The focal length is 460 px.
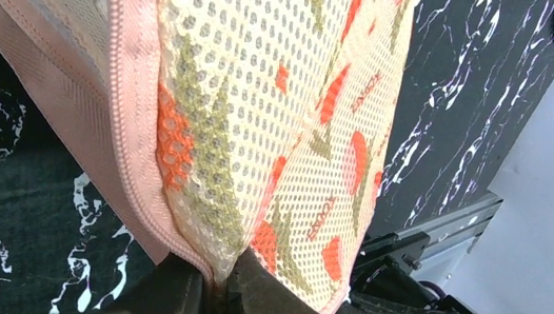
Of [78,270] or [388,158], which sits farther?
[388,158]

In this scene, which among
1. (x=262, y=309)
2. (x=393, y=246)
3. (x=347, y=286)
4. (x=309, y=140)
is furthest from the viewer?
(x=393, y=246)

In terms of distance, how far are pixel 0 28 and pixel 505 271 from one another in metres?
0.69

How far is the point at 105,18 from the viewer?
0.265 feet

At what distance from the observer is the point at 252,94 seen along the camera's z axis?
0.11m

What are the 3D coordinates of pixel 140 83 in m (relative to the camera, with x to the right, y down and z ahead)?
(-0.025, -0.014, 0.083)

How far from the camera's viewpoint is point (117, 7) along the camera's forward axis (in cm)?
7.5

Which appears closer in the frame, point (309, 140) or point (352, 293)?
point (309, 140)

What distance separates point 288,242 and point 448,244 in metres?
0.49

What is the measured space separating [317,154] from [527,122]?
51.8 centimetres

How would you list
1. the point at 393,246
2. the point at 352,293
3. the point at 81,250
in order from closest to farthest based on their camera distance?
the point at 81,250 < the point at 352,293 < the point at 393,246

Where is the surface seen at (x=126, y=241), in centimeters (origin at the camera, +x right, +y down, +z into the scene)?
(-7.2, 4.1, 21.0)

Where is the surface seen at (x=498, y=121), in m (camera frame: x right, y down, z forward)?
(0.218, -0.034, 0.482)

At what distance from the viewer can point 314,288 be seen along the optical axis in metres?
0.19

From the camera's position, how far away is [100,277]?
208 mm

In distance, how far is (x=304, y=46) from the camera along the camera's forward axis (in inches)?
4.93

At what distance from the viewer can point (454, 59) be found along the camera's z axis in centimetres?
34.5

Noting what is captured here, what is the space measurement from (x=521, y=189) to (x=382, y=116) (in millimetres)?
487

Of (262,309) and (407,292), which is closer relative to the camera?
(262,309)

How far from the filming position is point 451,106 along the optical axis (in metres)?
0.39

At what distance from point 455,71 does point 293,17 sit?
271 mm

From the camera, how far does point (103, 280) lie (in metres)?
0.21

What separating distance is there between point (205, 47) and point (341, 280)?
147 millimetres
